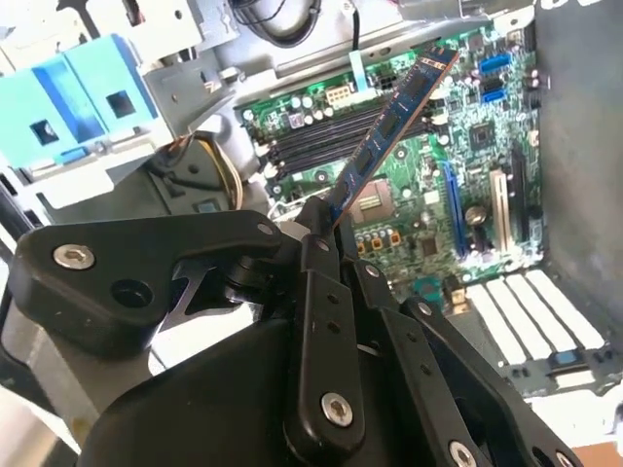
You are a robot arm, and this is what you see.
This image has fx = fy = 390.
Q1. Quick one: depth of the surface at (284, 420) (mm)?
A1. 64 mm

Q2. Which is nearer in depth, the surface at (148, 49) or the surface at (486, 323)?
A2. the surface at (148, 49)

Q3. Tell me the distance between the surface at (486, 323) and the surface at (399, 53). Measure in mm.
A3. 255 mm

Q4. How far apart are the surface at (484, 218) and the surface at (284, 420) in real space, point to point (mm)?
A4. 355 mm

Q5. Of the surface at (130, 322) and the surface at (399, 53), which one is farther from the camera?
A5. the surface at (399, 53)

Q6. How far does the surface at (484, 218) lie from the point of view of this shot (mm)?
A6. 371 mm

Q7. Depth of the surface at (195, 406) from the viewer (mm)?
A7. 60 mm

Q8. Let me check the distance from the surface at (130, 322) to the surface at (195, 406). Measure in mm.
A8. 18 mm

